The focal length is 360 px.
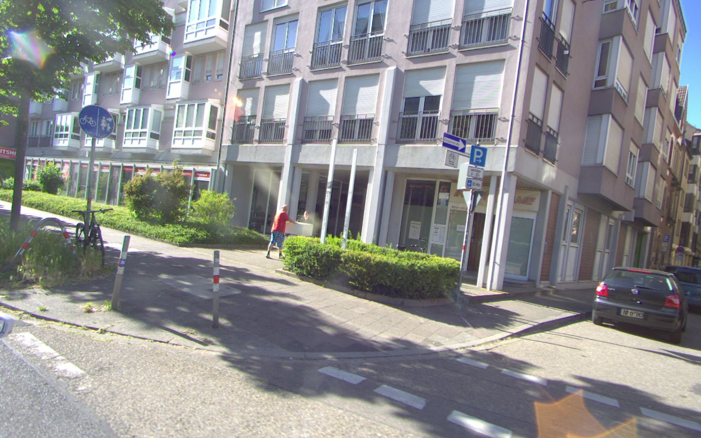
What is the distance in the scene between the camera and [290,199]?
14481 mm

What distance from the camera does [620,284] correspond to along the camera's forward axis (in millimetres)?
8428

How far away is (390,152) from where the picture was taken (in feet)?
39.5

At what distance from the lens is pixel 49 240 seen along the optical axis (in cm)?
715

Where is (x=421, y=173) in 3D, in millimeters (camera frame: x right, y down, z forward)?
(2273, -1740, 11842)

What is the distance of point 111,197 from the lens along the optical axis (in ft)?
68.7

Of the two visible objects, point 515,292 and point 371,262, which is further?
point 515,292

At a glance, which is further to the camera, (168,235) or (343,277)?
(168,235)

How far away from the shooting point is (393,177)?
1227cm

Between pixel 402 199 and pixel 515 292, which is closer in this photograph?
pixel 515 292

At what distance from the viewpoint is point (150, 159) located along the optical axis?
22.2m

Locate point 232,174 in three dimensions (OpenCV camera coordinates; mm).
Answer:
(-5531, -2418, 16575)

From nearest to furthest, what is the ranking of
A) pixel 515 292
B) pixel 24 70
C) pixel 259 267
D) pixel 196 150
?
pixel 24 70 < pixel 259 267 < pixel 515 292 < pixel 196 150

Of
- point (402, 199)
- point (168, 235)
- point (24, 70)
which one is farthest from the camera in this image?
point (402, 199)

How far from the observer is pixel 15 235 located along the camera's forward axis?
7.22 metres

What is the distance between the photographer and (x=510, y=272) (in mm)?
12493

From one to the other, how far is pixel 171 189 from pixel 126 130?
1359cm

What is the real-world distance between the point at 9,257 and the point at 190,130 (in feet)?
47.6

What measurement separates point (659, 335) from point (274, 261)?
32.4ft

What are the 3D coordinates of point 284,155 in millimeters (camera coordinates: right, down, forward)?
(-2729, -2847, 14535)

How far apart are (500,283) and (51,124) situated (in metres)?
38.1

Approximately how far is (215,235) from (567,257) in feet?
42.8

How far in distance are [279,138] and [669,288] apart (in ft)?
43.6
